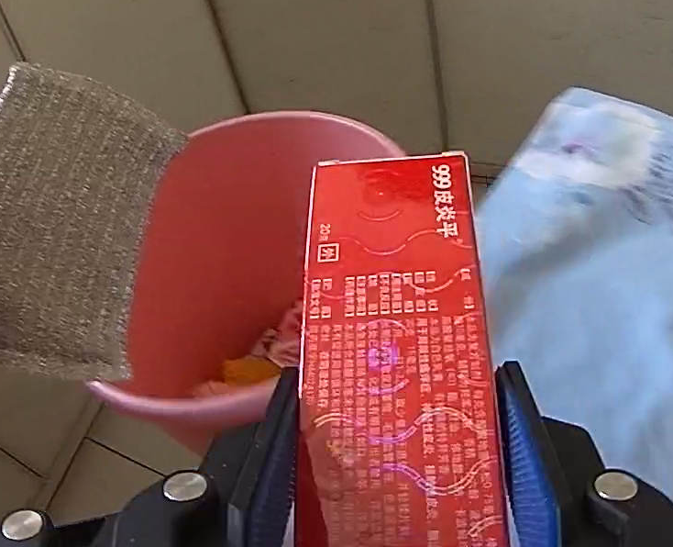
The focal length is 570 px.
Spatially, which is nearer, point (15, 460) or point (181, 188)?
point (181, 188)

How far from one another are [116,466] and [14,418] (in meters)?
0.176

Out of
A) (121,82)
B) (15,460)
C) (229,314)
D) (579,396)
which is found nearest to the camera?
(579,396)

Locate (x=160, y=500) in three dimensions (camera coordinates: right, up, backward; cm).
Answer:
(-2.7, -3.5, -7.9)

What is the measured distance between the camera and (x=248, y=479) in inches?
3.41

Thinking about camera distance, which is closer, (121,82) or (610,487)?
(610,487)

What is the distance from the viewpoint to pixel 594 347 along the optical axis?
22.4cm

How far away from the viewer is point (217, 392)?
458mm

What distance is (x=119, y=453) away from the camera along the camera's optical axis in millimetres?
777

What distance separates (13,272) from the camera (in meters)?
0.177

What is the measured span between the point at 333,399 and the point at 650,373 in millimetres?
163

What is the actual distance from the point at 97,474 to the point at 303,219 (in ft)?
1.933

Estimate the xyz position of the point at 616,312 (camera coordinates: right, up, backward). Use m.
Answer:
(0.125, -0.019, -0.231)

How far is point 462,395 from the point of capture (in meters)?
0.108

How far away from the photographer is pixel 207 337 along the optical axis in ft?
1.494

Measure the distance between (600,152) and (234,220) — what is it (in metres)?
0.263

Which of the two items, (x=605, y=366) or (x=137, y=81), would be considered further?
(x=137, y=81)

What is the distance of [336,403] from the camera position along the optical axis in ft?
0.365

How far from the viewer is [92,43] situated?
2.193 ft

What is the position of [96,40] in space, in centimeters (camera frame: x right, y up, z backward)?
(-33.5, 30.7, -67.5)

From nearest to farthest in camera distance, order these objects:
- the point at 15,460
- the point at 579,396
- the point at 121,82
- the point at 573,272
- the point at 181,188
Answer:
the point at 579,396
the point at 573,272
the point at 181,188
the point at 15,460
the point at 121,82

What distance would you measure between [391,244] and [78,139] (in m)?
0.148
